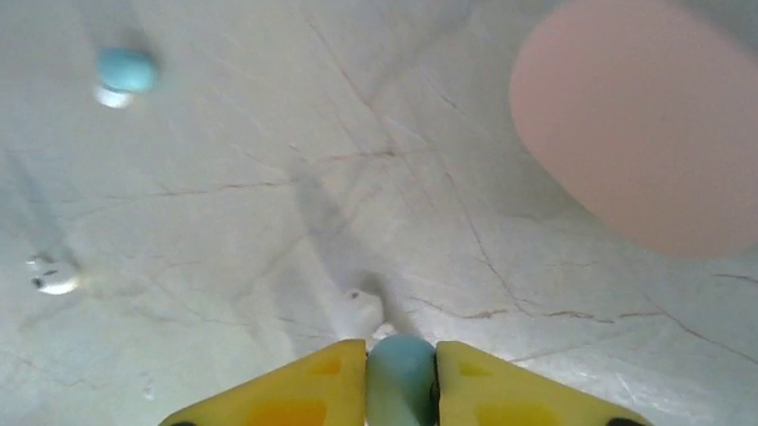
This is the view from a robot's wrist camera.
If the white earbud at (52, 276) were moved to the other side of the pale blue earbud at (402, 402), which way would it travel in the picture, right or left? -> Right
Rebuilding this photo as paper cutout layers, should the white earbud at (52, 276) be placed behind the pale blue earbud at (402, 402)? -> Yes
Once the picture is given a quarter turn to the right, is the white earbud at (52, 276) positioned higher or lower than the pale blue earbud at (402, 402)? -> Higher
